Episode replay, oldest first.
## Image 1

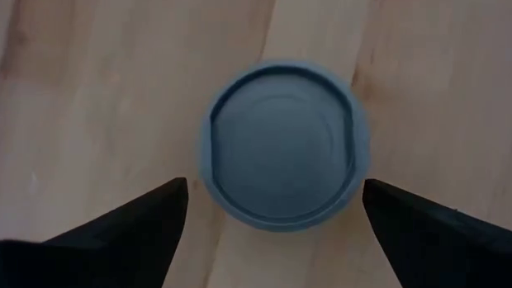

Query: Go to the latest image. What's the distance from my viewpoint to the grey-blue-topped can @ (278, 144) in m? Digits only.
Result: 0.106
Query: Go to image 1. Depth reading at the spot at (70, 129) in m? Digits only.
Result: 0.139
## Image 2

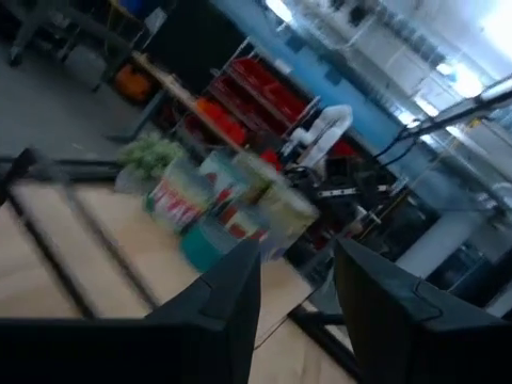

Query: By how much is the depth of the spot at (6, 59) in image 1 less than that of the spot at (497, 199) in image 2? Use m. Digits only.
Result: 3.888
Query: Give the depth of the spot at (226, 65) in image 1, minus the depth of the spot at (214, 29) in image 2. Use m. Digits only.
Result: -3.847
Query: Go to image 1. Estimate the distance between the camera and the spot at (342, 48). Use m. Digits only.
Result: 0.133
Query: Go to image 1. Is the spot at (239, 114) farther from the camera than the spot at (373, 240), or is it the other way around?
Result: spot at (373, 240)
